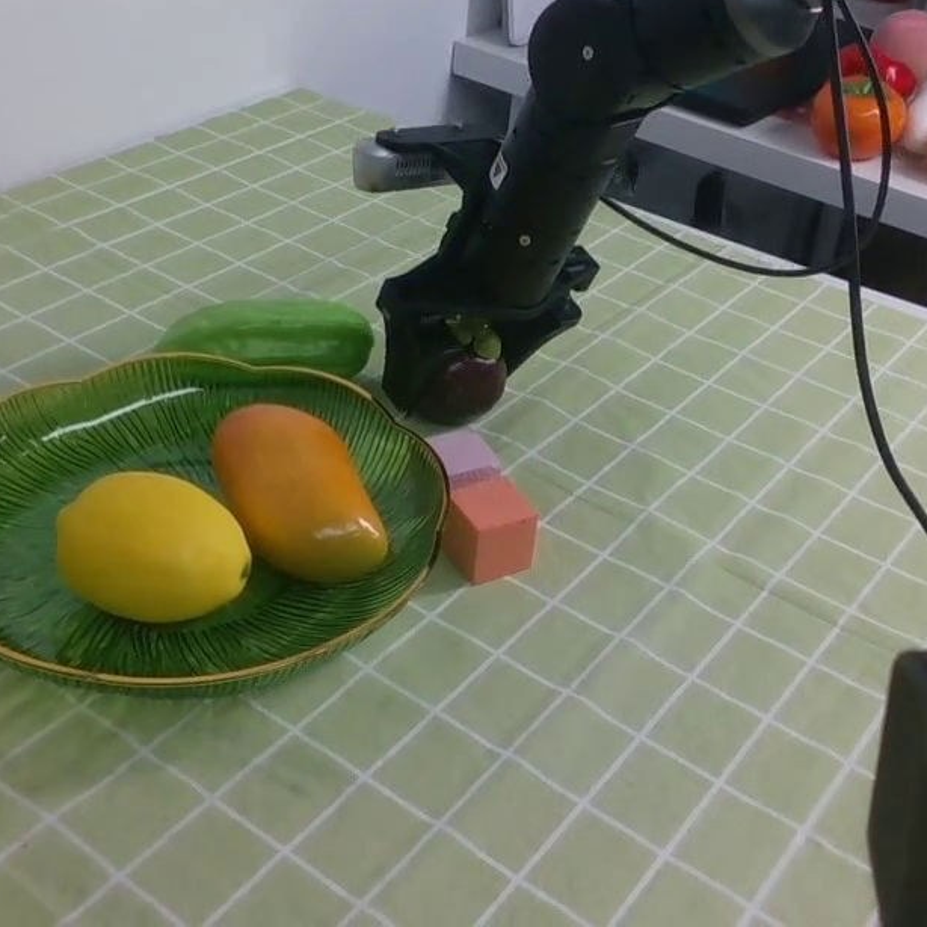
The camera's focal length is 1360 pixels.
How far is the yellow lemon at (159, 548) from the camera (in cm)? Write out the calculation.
Real size ≈ 7.9 cm
Endpoints: (58, 548), (248, 548)
Size in pixels = 248 - 58 = 190 px
Depth = focal length * real size / size in pixels = 1360 * 7.9 / 190 = 56.5 cm
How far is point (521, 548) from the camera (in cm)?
65.1
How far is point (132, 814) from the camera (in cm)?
51.7
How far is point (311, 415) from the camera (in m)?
0.658
